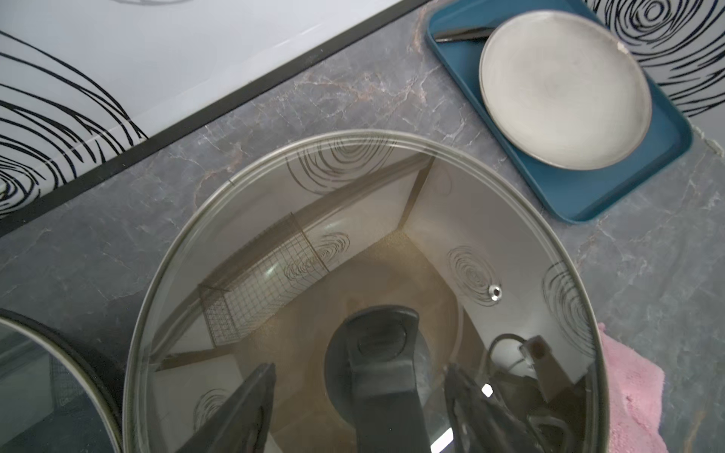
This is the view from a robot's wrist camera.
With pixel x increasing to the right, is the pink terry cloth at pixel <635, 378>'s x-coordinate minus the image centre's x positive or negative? positive
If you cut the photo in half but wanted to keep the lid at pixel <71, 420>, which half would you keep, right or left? left
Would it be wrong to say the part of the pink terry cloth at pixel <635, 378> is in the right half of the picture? no
